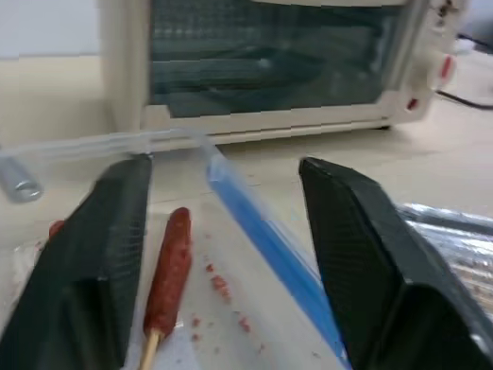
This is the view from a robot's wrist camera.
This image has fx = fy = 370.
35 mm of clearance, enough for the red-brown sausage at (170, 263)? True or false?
True.
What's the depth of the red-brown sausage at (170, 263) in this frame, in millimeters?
191 mm.
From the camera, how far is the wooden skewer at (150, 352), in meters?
0.166 m.
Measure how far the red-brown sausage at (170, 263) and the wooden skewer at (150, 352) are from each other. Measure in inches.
1.6 in.
